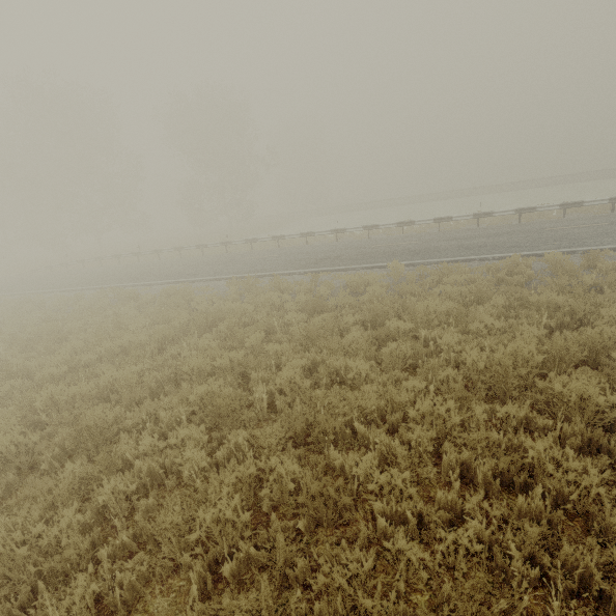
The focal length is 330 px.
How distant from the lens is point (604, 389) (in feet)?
14.4

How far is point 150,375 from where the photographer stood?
6808mm

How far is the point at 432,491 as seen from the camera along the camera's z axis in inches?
154

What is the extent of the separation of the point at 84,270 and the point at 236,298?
20355 millimetres

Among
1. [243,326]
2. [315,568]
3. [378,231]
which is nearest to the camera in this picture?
[315,568]

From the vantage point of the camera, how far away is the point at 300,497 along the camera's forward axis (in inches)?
137

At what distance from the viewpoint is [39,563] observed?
3.43 meters

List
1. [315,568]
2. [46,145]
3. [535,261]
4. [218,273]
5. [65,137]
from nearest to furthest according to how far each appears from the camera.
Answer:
[315,568]
[535,261]
[218,273]
[65,137]
[46,145]

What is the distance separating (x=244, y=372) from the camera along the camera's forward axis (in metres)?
7.21

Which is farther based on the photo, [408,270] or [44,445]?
[408,270]

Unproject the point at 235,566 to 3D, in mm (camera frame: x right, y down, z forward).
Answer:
(-704, 2514, 3242)

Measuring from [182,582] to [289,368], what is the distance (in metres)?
3.41

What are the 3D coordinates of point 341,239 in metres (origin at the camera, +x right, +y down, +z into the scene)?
(2.30, -4.77, 22.84)

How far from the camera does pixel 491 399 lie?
527 centimetres

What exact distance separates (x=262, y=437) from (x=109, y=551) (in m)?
1.98

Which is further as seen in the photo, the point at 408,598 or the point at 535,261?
the point at 535,261

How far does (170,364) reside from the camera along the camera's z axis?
763 centimetres

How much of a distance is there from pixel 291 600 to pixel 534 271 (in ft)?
36.1

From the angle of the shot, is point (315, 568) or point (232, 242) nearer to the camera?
point (315, 568)

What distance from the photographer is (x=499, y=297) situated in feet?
25.8

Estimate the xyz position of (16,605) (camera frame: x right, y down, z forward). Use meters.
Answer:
(-2.75, 2.79, 3.10)

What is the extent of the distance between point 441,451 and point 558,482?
119 cm
